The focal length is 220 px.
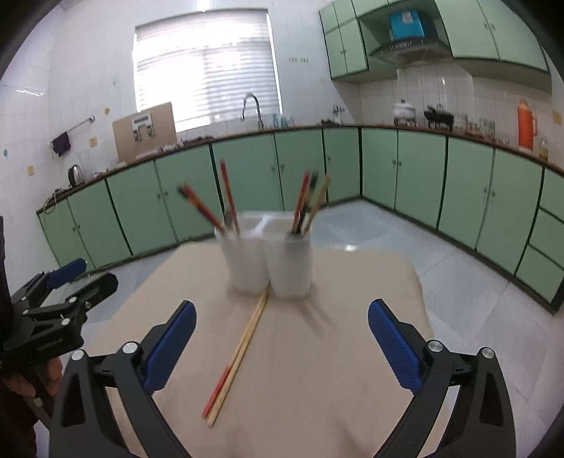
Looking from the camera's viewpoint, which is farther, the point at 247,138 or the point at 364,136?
the point at 364,136

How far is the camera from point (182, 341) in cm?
8.7

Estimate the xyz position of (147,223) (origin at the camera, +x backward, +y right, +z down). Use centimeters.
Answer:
(-145.3, -104.6, -13.2)

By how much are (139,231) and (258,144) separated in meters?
1.151

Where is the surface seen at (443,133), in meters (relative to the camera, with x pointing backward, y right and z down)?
(-1.008, 1.076, -0.711)

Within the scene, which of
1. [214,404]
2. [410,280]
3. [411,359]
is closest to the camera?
[411,359]

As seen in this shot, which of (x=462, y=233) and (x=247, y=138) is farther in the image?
(x=247, y=138)

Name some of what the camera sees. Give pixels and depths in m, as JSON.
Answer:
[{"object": "white two-compartment utensil holder", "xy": [270, 261], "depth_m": 0.322}, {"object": "tiled floor", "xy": [405, 233], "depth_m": 1.450}, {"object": "beige table", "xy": [335, 370], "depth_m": 0.228}]

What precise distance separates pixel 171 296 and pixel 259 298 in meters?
0.183

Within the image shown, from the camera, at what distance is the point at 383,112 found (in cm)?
196.3

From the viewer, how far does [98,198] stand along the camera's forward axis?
3.958 ft

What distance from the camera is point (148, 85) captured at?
1368mm

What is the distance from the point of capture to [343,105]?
2.159 metres

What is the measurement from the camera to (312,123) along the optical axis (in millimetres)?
2135

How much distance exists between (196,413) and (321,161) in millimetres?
1887

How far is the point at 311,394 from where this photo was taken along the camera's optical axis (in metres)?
0.203

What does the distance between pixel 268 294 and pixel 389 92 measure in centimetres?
251.1

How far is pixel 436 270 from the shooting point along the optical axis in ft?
3.416
